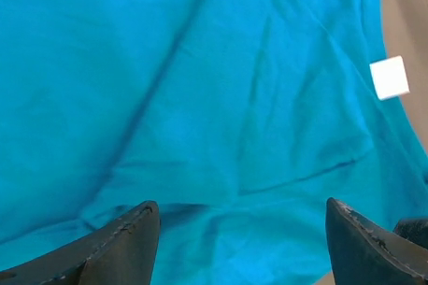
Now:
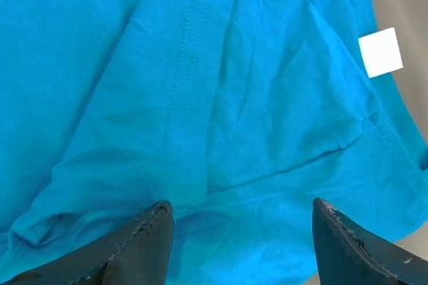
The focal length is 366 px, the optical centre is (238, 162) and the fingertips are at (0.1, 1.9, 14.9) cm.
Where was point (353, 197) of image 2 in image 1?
[364, 204]
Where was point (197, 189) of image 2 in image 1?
[230, 191]
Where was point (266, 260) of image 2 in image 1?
[286, 257]
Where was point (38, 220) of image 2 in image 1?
[102, 211]
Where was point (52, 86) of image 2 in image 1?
[113, 99]
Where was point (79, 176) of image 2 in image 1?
[136, 175]
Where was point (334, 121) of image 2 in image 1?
[348, 136]
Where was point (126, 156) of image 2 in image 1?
[173, 160]
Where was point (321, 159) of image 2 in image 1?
[336, 169]
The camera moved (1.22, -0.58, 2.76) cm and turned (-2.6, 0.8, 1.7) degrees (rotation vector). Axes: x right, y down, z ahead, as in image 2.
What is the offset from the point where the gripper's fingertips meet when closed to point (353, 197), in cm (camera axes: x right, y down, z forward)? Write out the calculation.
Same point in image 1: (364, 204)
Lens distortion: small
Without the rotation = (364, 204) rotated by (2.6, -0.8, -1.7) degrees = (359, 183)
Parallax in y = 183 - 197 = -14 px
Pixels from centre = 183 - 162 = 21 px
Depth = (focal length * move down - pixels from centre * move ahead) / parallax = (366 * (-0.58) - 21 * 2.76) / (-14) = (-212.28 - 57.96) / (-14) = -270.24 / (-14) = 19.3 cm
Right of the camera = (x - centre x) * depth / focal length = (353 - 238) * 19.3 / 366 = 6.1 cm
Down from the camera = (y - centre y) * depth / focal length = (197 - 162) * 19.3 / 366 = 1.8 cm
From the fingertips = (right, down, depth) - fingertips = (6.1, 1.8, 19.3) - (0.1, 1.9, 14.9) = (6.0, -0.1, 4.4) cm
If I closed now, would that point be between the fingertips? no
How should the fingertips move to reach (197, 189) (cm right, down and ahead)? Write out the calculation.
Same point in image 1: (230, 191)
Lens distortion: small
Without the rotation = (230, 191) rotated by (2.6, -0.8, -1.7) degrees = (226, 175)
Parallax in x = 226 - 197 = 29 px
Pixels from centre = 226 - 238 = -12 px
Depth = (focal length * move right - pixels from centre * move ahead) / parallax = (366 * 1.22 - (-12) * 2.76) / 29 = (446.52 - (-33.12)) / 29 = 479.64 / 29 = 16.5 cm
Right of the camera = (x - centre x) * depth / focal length = (197 - 238) * 16.5 / 366 = -1.8 cm
Down from the camera = (y - centre y) * depth / focal length = (189 - 162) * 16.5 / 366 = 1.2 cm
From the fingertips = (right, down, depth) - fingertips = (-1.8, 1.2, 16.5) - (0.1, 1.9, 14.9) = (-1.9, -0.7, 1.6) cm
If I closed now, would that point be between the fingertips? no
